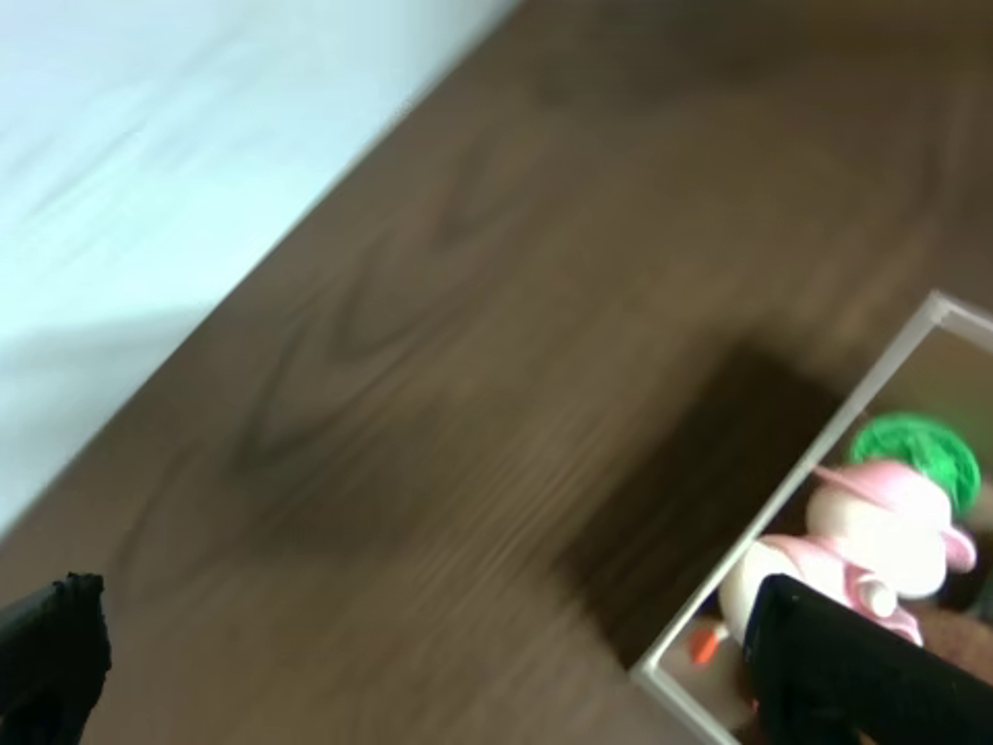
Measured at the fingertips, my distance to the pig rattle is 24 centimetres.
